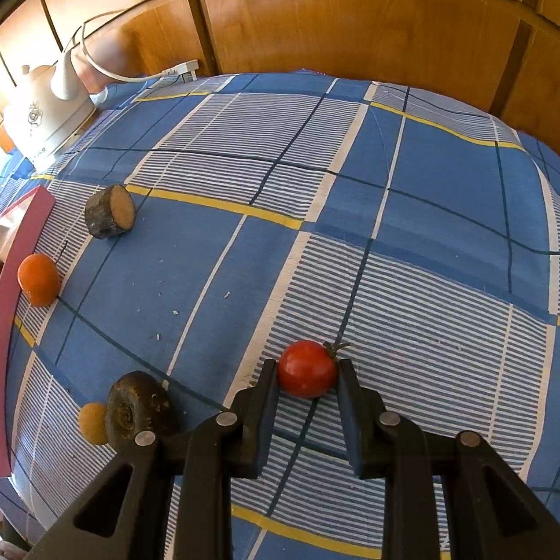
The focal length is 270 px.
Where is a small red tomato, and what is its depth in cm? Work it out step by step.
Location: (306, 364)
Edge pixels: (308, 398), (314, 342)
Span in the image = √((314 − 308)² + (398 − 342)²) = 56 px
Real span ≈ 2.5 cm
Distance from the camera = focal length × real span / span in the image = 270 × 2.5 / 56 = 12.1 cm
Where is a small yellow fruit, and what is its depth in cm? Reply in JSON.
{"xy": [91, 418], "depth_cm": 9.7}
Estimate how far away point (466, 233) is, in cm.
14.8
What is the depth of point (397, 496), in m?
0.050
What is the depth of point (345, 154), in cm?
17.7
